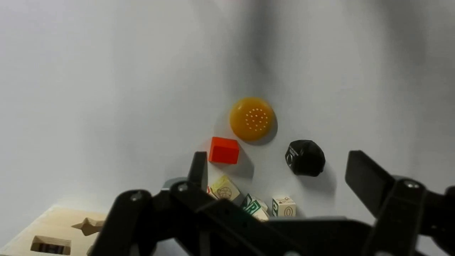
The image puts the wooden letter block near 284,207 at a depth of 41.8 cm.
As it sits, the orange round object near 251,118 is 1.7 cm tall.
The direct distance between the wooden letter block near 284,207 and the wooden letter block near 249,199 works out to 5.7 cm.
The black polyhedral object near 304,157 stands 4.6 cm high.
